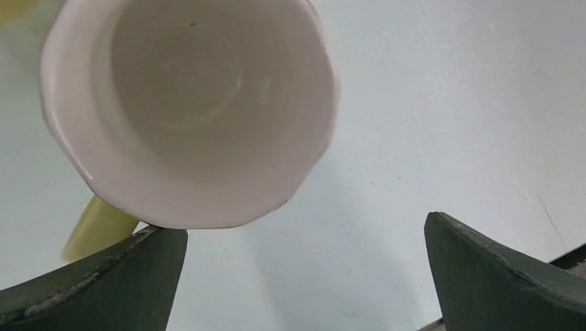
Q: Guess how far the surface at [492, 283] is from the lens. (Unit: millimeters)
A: 93 millimeters.
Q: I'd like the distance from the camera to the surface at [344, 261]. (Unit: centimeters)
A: 29.1 centimeters.
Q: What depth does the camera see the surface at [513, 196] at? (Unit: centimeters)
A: 31.1 centimeters.
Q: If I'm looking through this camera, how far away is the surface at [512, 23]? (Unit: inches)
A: 10.4 inches.
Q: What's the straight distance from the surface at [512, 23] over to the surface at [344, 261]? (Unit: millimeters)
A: 194 millimeters.
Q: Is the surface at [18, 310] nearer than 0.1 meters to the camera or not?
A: Yes.
